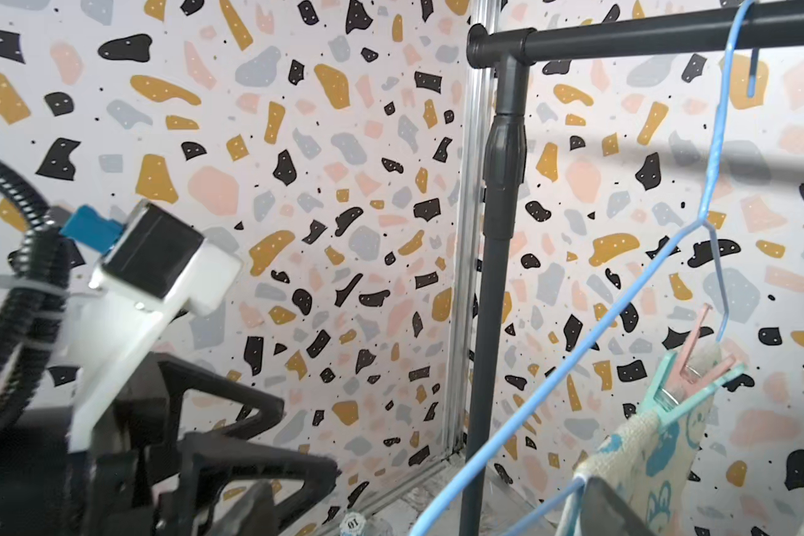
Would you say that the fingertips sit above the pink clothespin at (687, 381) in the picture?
No
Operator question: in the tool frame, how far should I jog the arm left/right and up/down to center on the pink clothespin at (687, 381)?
Right by 16.4 cm, down by 9.4 cm
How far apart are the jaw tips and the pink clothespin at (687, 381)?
Around 23.9 cm
